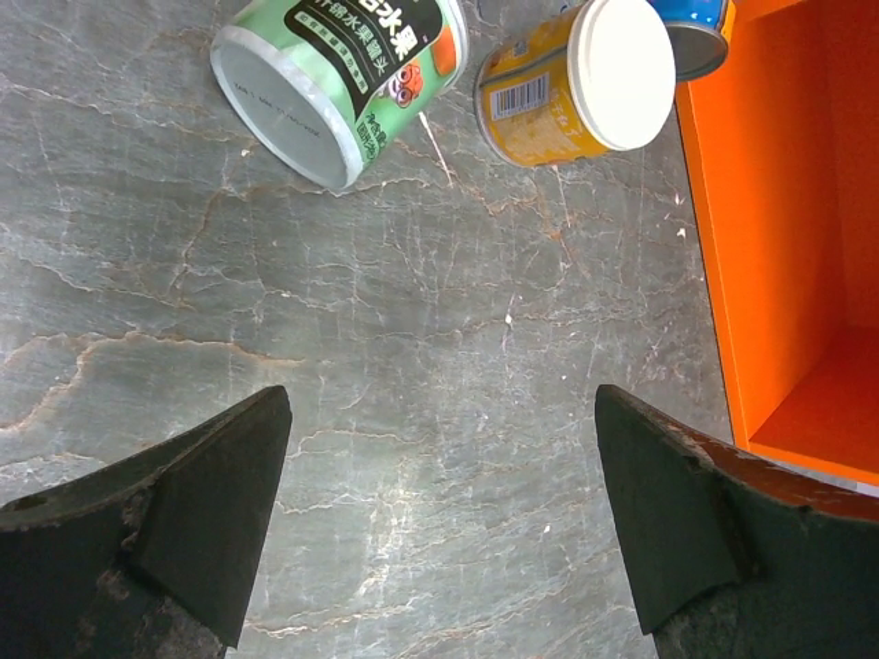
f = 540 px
(1) one word, left or right: which side of the yellow white-lidded can at <574, 89> is the green can at <324, 76> on in the picture?
Solution: left
(2) The green can at <324, 76> doesn't move, so does the blue-labelled tin at <701, 24> have to travel farther from the camera or closer to the camera to get to it?
Solution: closer
(3) From the camera's view, does the blue-labelled tin at <701, 24> sit left or right of the gripper?
Solution: right
(4) In the direction the gripper is pointing, would moving 200 millimetres leave the fingertips short of the yellow white-lidded can at <574, 89>? Answer yes or no.
Solution: no
